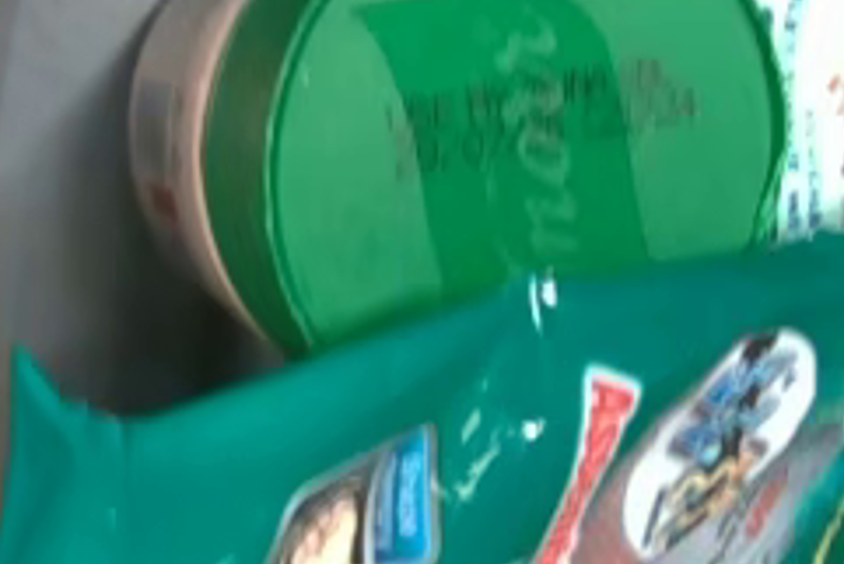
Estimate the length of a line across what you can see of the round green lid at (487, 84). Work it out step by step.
Physical span ~ 6.6 cm
Edges: (205, 151), (761, 21)
Span in pixels = sqrt((761 - 205)**2 + (151 - 21)**2) = 571 px
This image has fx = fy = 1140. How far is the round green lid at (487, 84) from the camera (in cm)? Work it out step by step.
Distance from the camera = focal length * physical span / span in pixels = 1140 * 6.6 / 571 = 13.2 cm
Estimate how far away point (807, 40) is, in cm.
20.8
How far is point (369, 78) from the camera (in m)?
0.118
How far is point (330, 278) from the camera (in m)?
0.122
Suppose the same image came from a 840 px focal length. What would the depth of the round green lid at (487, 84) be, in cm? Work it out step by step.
Distance from the camera = focal length * physical span / span in pixels = 840 * 6.6 / 571 = 9.7 cm
